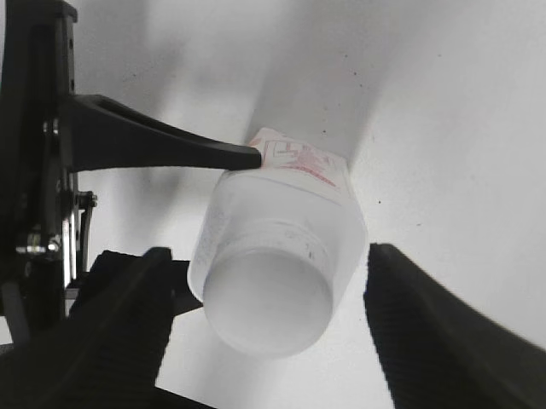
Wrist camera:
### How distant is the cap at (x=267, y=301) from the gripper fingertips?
0.7cm

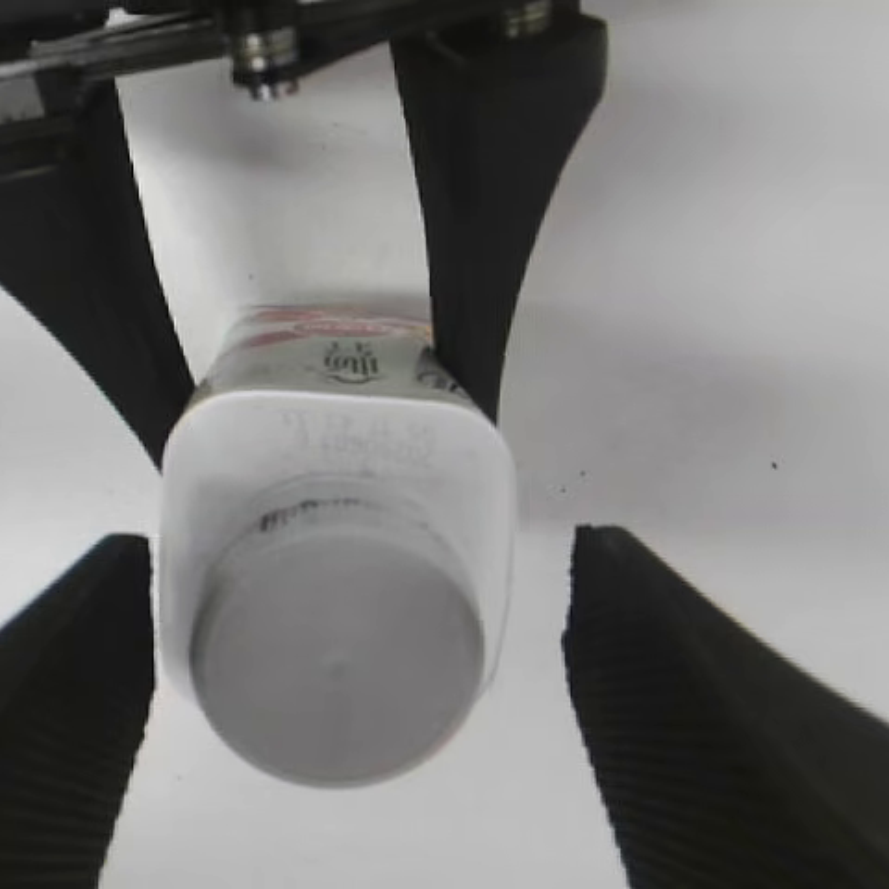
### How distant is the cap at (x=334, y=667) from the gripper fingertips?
1.0cm

